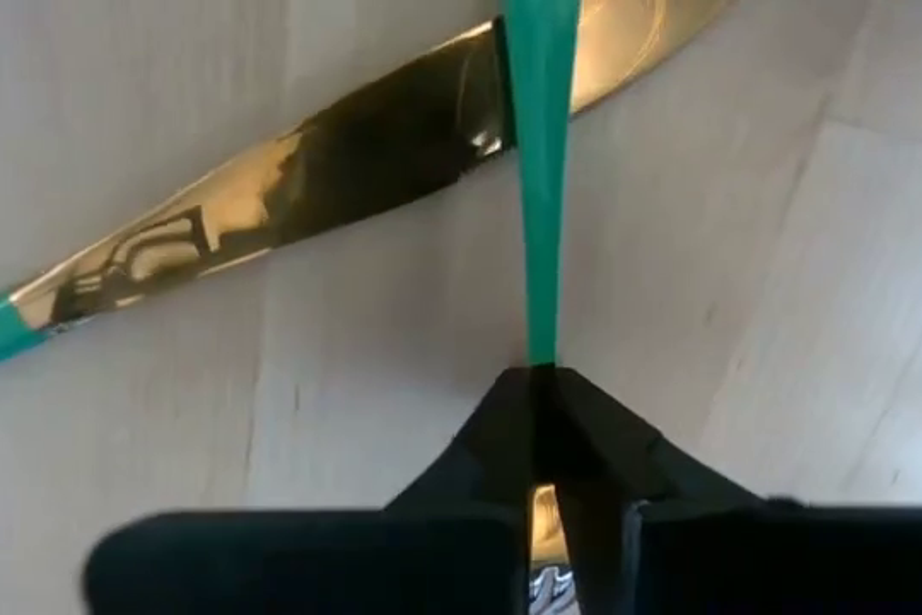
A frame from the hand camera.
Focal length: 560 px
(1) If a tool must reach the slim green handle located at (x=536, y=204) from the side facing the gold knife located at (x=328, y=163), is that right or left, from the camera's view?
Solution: Left.
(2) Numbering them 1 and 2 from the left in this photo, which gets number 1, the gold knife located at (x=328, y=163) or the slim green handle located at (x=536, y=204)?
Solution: The gold knife.
